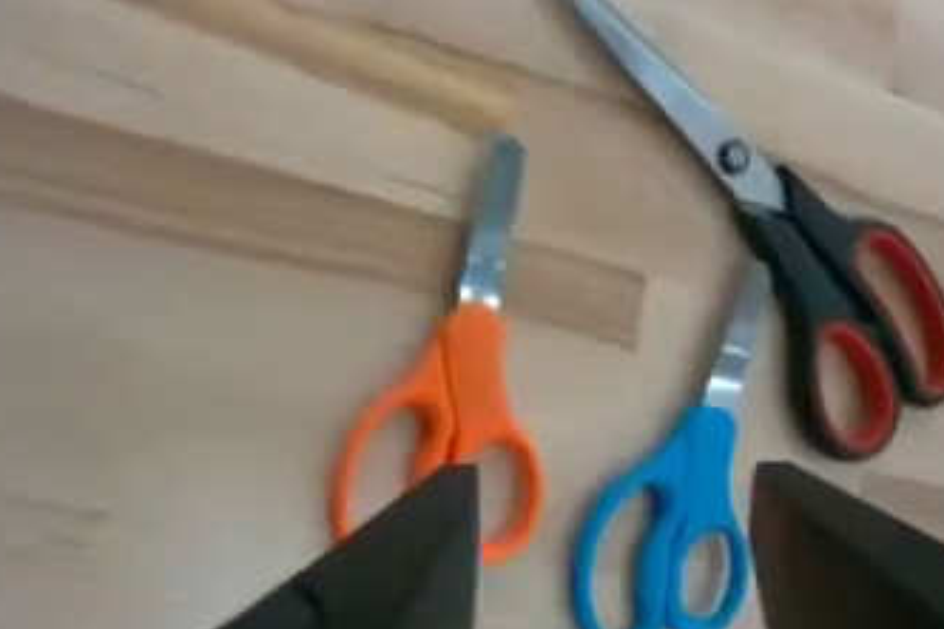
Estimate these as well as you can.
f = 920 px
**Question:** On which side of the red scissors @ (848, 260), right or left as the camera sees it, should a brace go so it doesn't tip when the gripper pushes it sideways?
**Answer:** right

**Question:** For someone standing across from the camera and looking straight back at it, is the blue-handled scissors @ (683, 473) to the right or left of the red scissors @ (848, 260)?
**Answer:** right

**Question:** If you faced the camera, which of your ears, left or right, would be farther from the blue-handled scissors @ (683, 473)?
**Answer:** right

